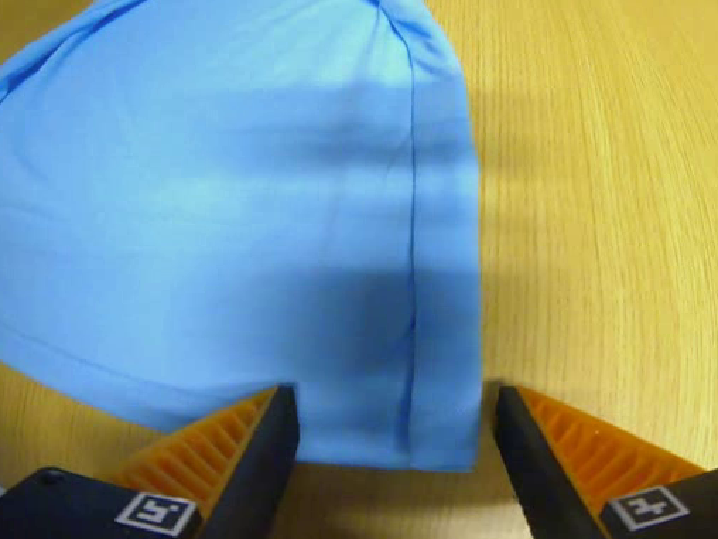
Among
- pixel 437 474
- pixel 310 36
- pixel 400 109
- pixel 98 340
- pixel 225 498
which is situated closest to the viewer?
pixel 225 498

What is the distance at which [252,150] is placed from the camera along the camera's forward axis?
187 millimetres

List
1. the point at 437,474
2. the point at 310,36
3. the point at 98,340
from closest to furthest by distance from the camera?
the point at 437,474
the point at 98,340
the point at 310,36

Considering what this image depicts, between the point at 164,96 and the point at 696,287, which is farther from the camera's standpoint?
the point at 164,96

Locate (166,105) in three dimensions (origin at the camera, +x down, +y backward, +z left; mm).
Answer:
(-91, -202, 101)

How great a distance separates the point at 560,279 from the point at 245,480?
130 millimetres

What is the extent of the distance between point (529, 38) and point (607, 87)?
0.055 m

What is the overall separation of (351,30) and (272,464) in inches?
9.10

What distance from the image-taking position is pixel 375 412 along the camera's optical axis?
144 mm

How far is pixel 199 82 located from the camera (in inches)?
8.11

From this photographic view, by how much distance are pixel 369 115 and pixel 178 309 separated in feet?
0.402

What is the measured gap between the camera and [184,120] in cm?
19.7

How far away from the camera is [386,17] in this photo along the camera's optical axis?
214mm

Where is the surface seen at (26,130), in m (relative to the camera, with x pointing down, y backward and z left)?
(-0.083, -0.205, 0.204)

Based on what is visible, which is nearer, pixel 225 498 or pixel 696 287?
pixel 225 498

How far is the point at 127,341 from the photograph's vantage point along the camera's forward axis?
0.520 ft

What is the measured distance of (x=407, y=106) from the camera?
0.611 ft

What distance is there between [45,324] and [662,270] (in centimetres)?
25.9

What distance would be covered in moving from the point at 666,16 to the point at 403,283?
28.6cm

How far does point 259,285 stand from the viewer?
0.164 m

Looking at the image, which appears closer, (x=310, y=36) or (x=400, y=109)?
(x=400, y=109)

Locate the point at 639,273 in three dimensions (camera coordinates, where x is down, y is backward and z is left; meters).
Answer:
(0.006, -0.153, -0.109)

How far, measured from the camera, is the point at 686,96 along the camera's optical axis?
0.602ft
